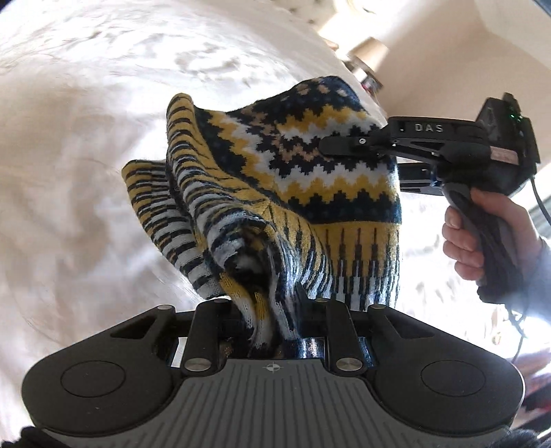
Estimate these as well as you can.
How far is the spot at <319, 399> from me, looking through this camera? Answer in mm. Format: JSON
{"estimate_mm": 50}
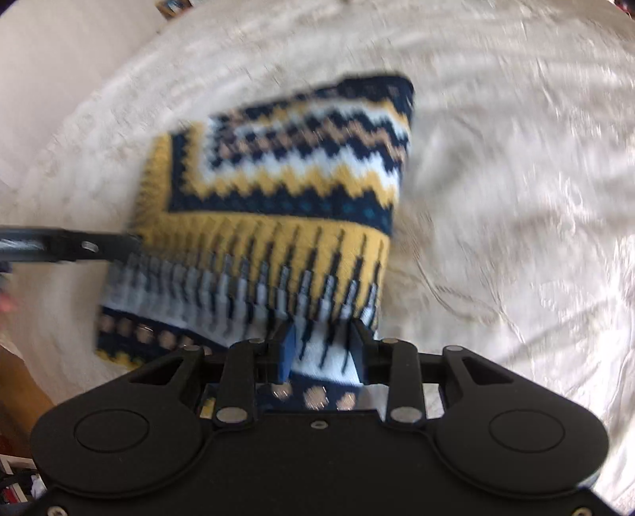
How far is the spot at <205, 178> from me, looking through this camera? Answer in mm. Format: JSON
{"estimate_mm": 209}
